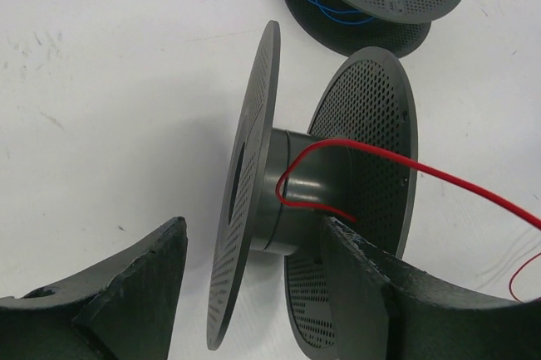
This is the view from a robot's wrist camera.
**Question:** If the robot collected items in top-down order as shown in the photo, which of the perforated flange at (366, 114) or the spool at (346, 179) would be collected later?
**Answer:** the spool

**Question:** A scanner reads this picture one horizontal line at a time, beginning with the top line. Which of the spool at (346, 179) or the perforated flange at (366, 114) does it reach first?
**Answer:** the perforated flange

